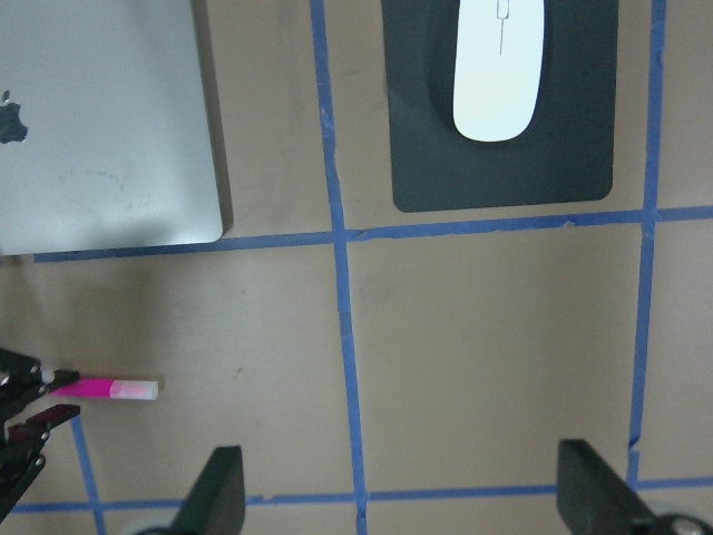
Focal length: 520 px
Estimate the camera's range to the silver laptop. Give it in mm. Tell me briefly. Roughly 389 mm from the viewpoint.
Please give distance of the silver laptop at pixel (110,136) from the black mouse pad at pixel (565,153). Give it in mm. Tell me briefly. Best guess: 340 mm.
